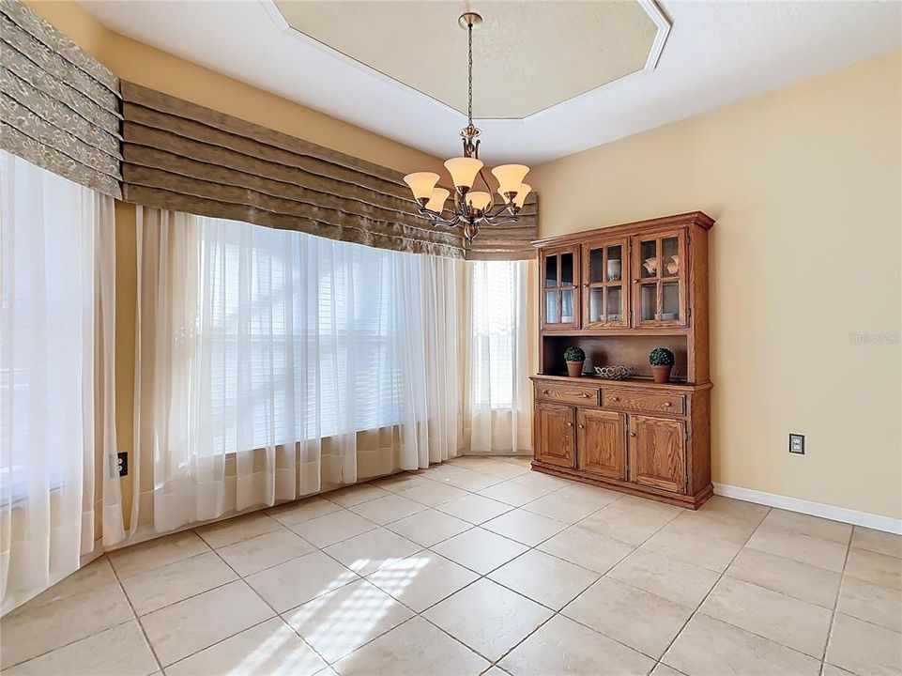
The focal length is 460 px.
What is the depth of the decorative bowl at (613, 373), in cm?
360.2
